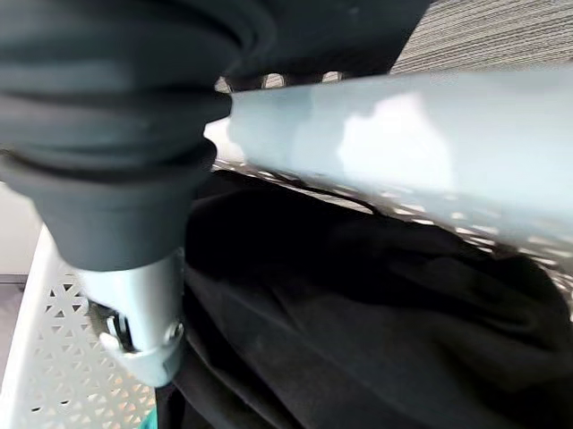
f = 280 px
The distance between the camera and the surface at (364,30) comes out to seven centimetres.
For the surface at (31,317) versus the surface at (370,135), closer to the camera is the surface at (370,135).
The camera sees the surface at (552,298) at a depth of eight centimetres.
Measured from the camera, the farther of the surface at (443,220) and the surface at (75,348) is the surface at (75,348).
In the real scene, the surface at (31,317) and the surface at (364,30) are separated by twenty-one centimetres, point to point.
Taking depth into account, the surface at (75,348) and the surface at (175,340) are seventeen centimetres apart.
The surface at (175,340) lies at roughly seven centimetres from the camera.
